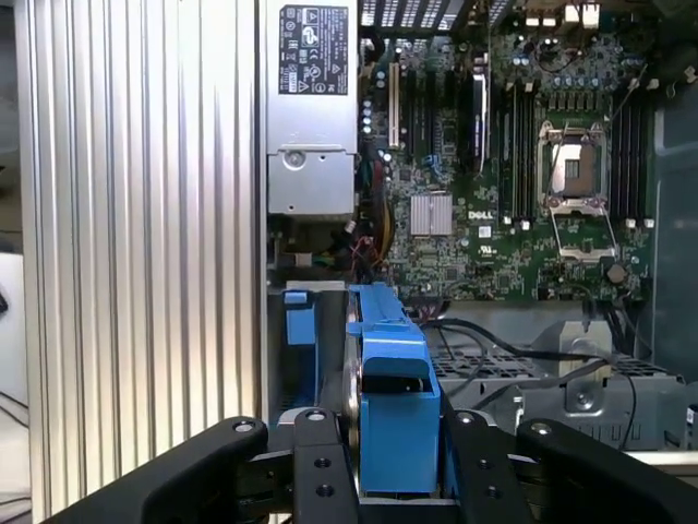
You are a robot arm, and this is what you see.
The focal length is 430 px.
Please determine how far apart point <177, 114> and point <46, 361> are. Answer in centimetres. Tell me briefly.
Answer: Point <177, 114> and point <46, 361> are 31.7 cm apart.
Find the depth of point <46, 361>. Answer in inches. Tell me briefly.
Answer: Point <46, 361> sits 19.1 in from the camera.
